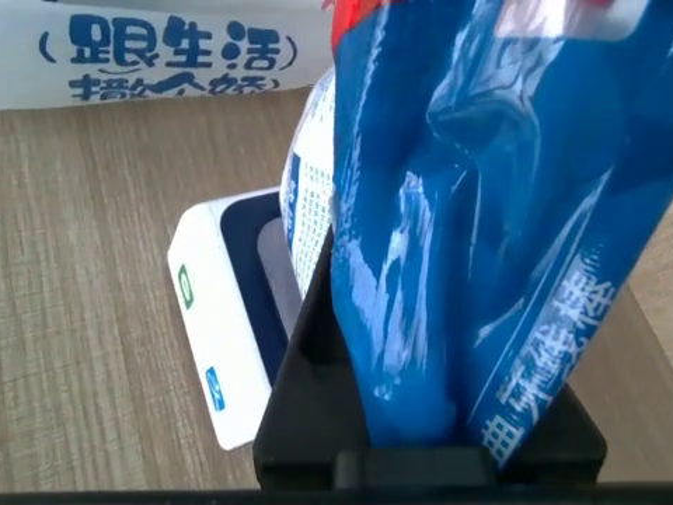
<question>is the point at [211, 146] nearer to camera compared to the scanner at [236, 337]</question>
<answer>No.</answer>
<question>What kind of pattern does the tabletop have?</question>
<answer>It has a fine, streaky wood-grain pattern.</answer>
<question>What is the depth value of the point at [644, 345]? Answer in a sentence.</question>
<answer>From where the picture was taken, the point at [644, 345] is about 307 mm away.</answer>
<question>Judging from the image, how far is the scanner at [236, 337] from the point at [644, 345]? Answer in a sentence.</question>
<answer>The Euclidean distance from the scanner at [236, 337] to the point at [644, 345] measures 289 mm.</answer>
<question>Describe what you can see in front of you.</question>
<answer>A shiny blue plastic packet with white Chinese writing fills much of the right side of the view, right by the black gripper. Behind it on a brown wood-look surface is a white device with a dark panel and small green and blue logos, with part of another printed package beside it. A whitish package with dark blue Chinese characters lies along the top left.</answer>
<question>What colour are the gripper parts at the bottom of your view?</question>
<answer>Black</answer>
